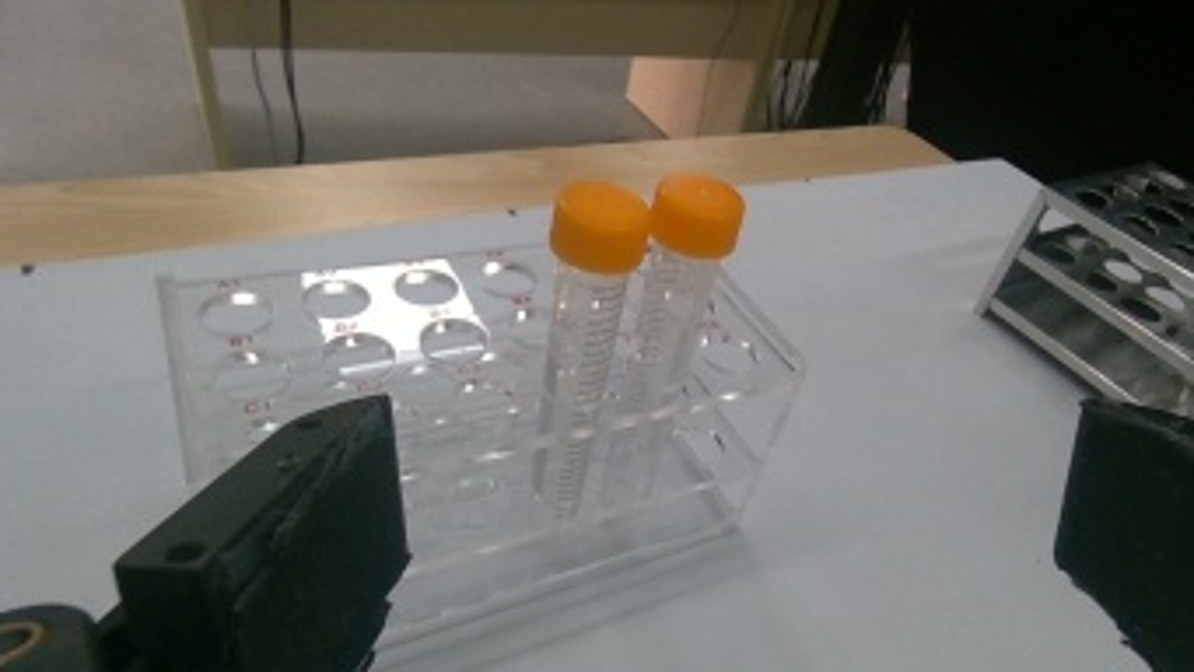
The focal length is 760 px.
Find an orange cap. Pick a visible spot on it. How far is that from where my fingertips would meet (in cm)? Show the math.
Where the fingertips would meet: at (719, 463), depth ≈ 11.2 cm
Orange cap: at (597, 236), depth ≈ 15.5 cm
Ahead = object depth - fingertip depth = 15.5 - 11.2 = 4.3 cm
Right of the fingertips ≈ -2.1 cm
Down from the fingertips ≈ -4.4 cm
Straight-line distance = sqrt(ahead^2 + right^2 + down^2) = sqrt(4.3^2 + (-2.1)^2 + (-4.4)^2) = 6.5 cm
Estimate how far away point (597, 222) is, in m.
0.155
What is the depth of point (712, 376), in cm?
20.8
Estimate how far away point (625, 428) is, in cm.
19.5
